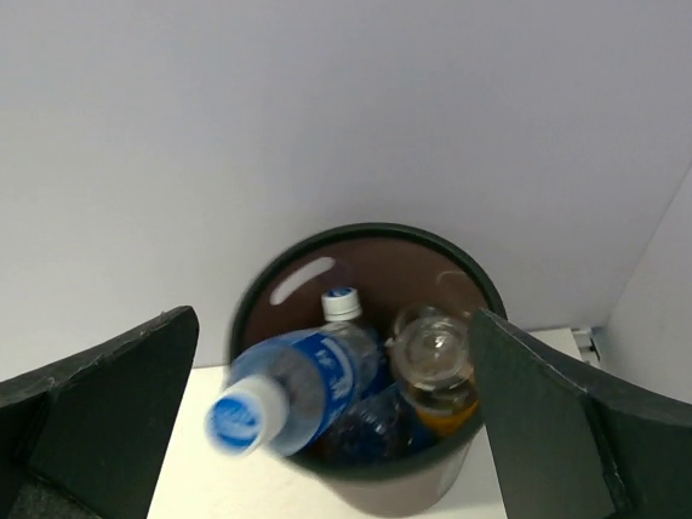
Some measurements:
Between the blue-labelled bottle seen at column 296, row 389 and the spot at column 125, row 86, what's closest to the camera? Tell me briefly.
Answer: Going with the blue-labelled bottle seen at column 296, row 389.
Depth order question: does the spot at column 367, row 240 come after the bin seen at column 350, row 480 going away from the camera? Return a boolean.
Answer: true
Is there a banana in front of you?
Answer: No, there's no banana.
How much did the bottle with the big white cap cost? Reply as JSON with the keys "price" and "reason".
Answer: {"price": null, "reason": "The photo doesn't show what the bottle cost, so I can't tell."}
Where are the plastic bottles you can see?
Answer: The plastic bottles are in the round, dark-lined bin.
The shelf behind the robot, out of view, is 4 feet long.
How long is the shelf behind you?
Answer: 4 feet long.
